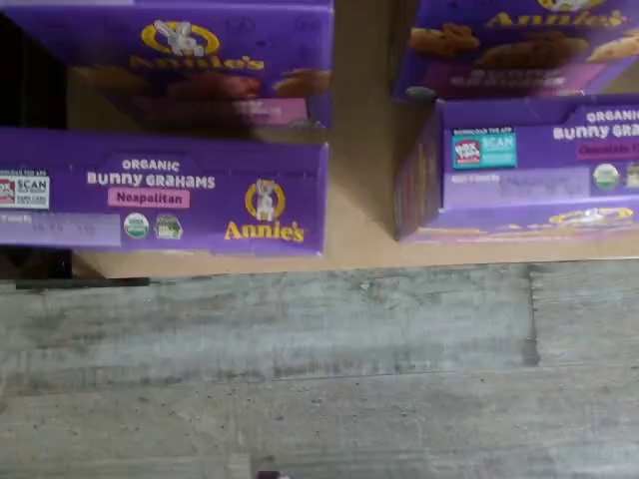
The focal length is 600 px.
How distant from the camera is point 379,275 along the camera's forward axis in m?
0.506

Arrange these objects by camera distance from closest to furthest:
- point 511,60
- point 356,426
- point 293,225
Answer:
point 293,225 → point 511,60 → point 356,426

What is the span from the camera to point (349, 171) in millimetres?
441

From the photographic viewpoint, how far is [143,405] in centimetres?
50.3

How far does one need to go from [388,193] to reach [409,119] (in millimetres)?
56

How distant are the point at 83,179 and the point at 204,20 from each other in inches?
3.26

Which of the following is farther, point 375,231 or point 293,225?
point 375,231

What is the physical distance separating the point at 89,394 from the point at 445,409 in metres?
0.296

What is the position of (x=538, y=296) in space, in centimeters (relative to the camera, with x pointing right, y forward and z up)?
(17.4, 50.1, -3.8)

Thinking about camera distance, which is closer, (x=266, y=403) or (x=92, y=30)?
(x=92, y=30)

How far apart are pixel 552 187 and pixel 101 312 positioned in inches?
15.69

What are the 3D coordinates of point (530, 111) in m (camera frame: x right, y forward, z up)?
(0.079, 0.237, 0.054)

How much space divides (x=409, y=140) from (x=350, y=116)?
0.047 meters

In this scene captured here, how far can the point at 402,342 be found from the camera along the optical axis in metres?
0.501

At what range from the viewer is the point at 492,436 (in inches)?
19.40

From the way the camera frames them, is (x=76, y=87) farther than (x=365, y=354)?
No

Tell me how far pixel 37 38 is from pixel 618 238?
38.5 cm

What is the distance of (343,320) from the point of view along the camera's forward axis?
503 millimetres

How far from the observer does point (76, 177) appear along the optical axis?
0.237 meters

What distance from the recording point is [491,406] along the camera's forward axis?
0.495 meters

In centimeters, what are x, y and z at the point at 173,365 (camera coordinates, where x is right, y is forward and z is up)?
(-13.0, 50.5, -9.6)

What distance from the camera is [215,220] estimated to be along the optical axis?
0.774 feet

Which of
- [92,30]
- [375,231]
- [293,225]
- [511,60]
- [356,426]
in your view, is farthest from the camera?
[356,426]
